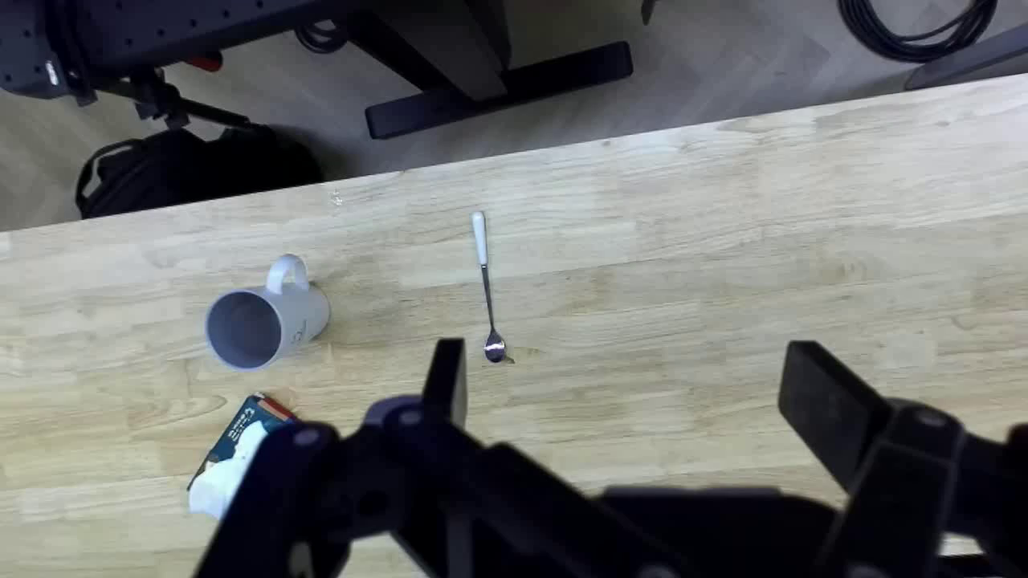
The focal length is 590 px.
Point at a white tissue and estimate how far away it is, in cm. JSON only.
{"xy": [215, 484], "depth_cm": 73.1}
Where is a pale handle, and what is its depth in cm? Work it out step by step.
Pixel: (476, 215)
Endpoints: (477, 212), (482, 264)
Size in the image = sqrt((482 - 477)^2 + (264 - 212)^2) = 52 px
True size: about 6.0 cm
Depth = focal length * true size / size in the image = 590 * 6.0 / 52 = 68.1 cm
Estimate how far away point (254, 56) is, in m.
1.39
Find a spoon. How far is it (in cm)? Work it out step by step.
Pixel: (494, 348)
Endpoints: (482, 212), (496, 362)
Size in the image = sqrt((496 - 482)^2 + (362 - 212)^2) = 151 px
True size: about 17.5 cm
Depth = focal length * true size / size in the image = 590 * 17.5 / 151 = 68.4 cm
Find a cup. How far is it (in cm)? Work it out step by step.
Pixel: (247, 334)
Endpoints: (213, 352), (313, 286)
Size in the image = sqrt((313 - 213)^2 + (352 - 286)^2) = 120 px
True size: about 12.6 cm
Depth = focal length * true size / size in the image = 590 * 12.6 / 120 = 62.0 cm
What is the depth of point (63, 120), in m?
1.47
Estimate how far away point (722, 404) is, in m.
0.68
